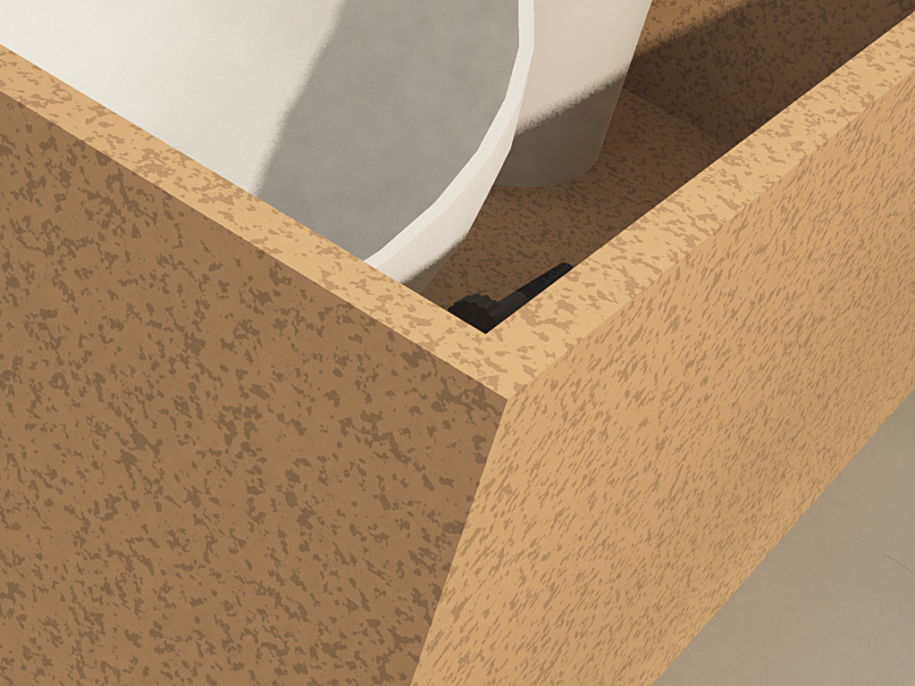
point column 284, row 675 distance from viewpoint: 31.0cm.
point column 791, row 94 camera depth: 66.6cm.
lens-to-point column 118, row 564 distance: 32.0cm.
real distance point column 840, row 478 to point column 26, row 368: 30.1cm.
depth reading for point column 368, row 637: 29.6cm.
